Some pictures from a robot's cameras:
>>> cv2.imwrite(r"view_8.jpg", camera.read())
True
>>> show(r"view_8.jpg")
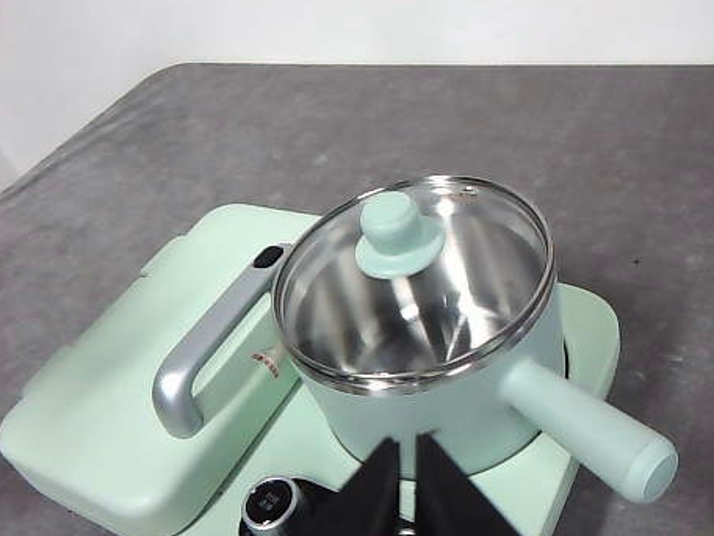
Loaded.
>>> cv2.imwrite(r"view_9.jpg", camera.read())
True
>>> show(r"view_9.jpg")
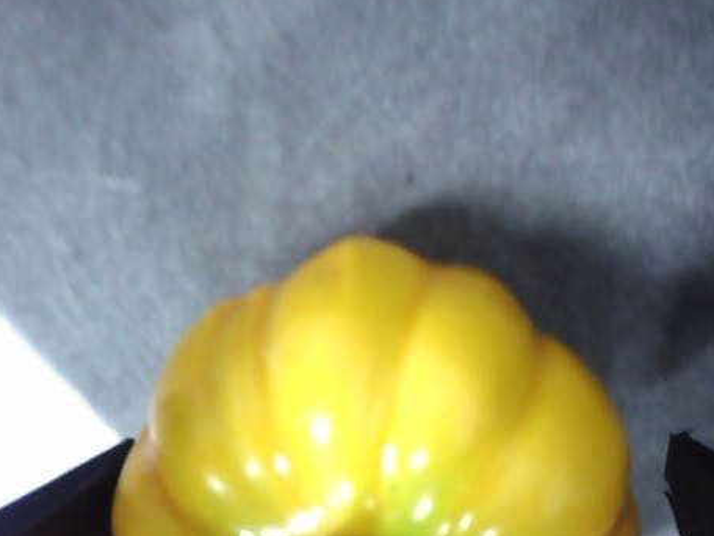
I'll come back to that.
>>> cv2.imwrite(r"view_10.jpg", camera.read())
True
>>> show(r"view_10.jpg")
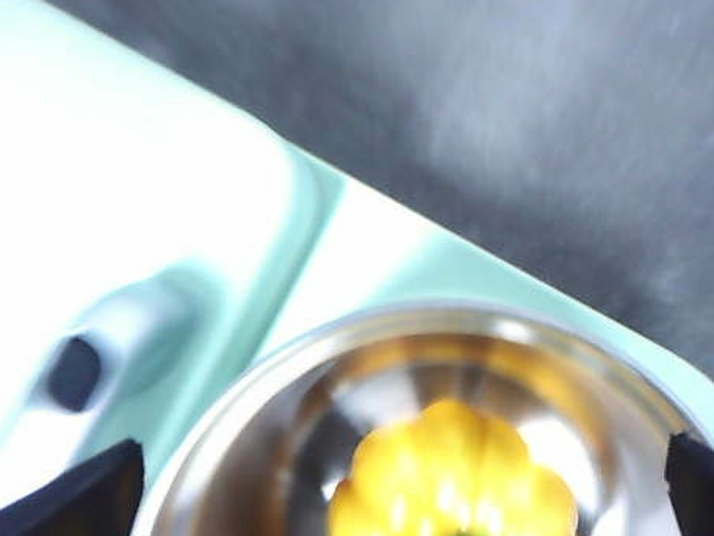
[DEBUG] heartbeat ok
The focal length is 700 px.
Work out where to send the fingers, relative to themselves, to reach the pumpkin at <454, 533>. Right 1.4 centimetres; down 6.6 centimetres; forward 6.0 centimetres
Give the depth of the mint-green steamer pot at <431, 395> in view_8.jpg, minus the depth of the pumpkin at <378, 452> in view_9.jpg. 25.0 centimetres
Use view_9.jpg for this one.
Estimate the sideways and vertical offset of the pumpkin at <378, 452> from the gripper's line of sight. Left 0.4 centimetres; up 2.2 centimetres
